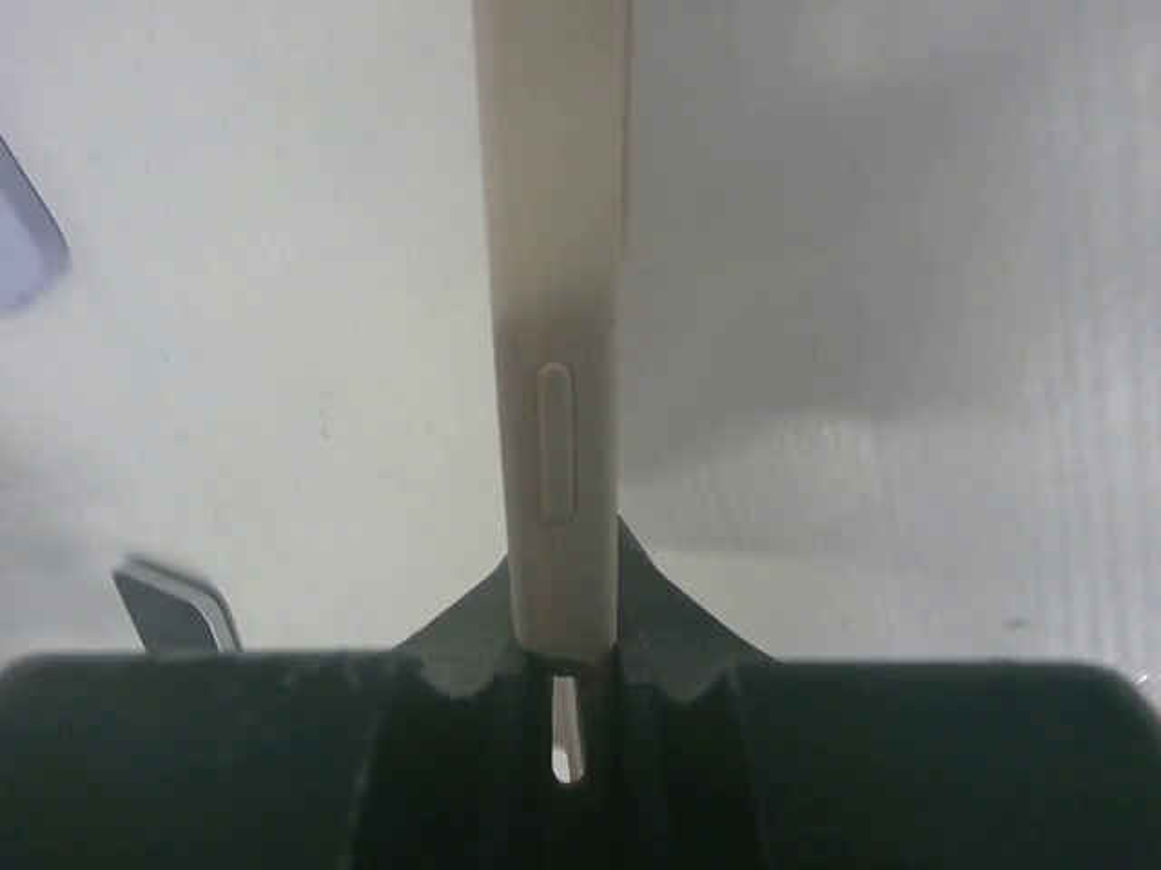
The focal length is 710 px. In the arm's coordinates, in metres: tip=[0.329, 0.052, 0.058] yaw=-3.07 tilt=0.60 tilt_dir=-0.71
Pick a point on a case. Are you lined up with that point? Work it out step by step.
Case: pixel (556, 274)
Where the gripper would land if lowered straight down: (656, 438)
Gap right in the image: about 0.027 m (as if seen from straight overhead; perspective puts the point's pixel left of the landing spot)
Gap up in the image: about 0.068 m
Image right, in the arm's axes = (cos(yaw), sin(yaw)) = (cos(-3.07), sin(-3.07)) = (-0.997, -0.072)
Image up, in the arm's axes = (-sin(yaw), cos(yaw)) = (0.072, -0.997)
Move = gap right * image right + gap up * image up = 0.027 * (-0.997, -0.072) + 0.068 * (0.072, -0.997) = (-0.022, -0.070) m
Target = tip + move = (0.329, 0.052) + (-0.022, -0.070) = (0.307, -0.018) m
Length of the move = sqrt((-0.022)^2 + (-0.070)^2) = 0.073 m
Lined up (within 0.02 m)? 0.073 >= 0.02, so no
